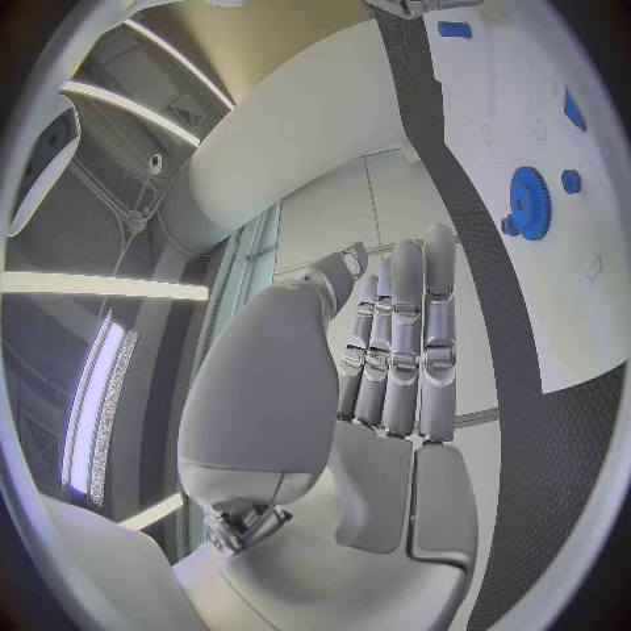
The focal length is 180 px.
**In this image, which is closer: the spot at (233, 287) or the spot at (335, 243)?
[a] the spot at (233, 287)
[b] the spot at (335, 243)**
[b] the spot at (335, 243)

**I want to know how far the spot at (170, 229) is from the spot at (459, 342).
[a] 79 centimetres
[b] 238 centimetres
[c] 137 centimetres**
[b] 238 centimetres

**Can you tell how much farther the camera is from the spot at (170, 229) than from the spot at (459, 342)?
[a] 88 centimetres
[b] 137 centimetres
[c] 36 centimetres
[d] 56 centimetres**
[d] 56 centimetres

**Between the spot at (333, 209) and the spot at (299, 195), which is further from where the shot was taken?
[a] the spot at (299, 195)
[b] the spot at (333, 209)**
[a] the spot at (299, 195)

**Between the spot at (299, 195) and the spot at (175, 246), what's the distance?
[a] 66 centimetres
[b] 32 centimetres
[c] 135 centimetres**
[c] 135 centimetres

